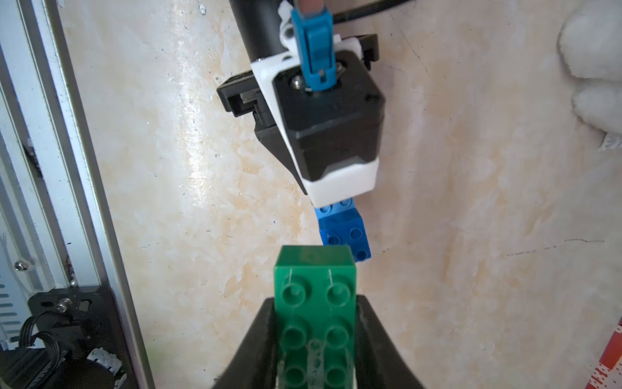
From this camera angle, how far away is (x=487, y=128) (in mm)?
236

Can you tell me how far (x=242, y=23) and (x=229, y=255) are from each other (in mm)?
204

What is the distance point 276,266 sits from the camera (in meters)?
0.086

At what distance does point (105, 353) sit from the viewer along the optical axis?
0.786 feet

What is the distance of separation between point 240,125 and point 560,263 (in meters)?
0.454

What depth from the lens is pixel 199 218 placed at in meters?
0.228

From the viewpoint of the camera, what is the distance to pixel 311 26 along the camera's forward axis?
0.209 ft

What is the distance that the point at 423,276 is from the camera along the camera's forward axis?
11.20 inches

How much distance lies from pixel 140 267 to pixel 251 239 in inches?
4.85

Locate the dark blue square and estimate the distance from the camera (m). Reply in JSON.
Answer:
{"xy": [345, 235], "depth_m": 0.157}

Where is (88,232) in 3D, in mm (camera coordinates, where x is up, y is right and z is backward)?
(-38, -224, -218)

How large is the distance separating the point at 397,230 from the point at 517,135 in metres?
0.164

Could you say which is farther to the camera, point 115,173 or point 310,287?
point 115,173

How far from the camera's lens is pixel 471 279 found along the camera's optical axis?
29.5cm

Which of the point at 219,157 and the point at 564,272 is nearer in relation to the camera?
the point at 219,157

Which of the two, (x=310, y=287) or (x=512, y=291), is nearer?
(x=310, y=287)

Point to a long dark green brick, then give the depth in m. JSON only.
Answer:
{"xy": [315, 279], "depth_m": 0.083}

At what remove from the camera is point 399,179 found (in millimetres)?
242

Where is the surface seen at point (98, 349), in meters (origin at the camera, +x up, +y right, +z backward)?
(-0.163, -0.236, -0.241)
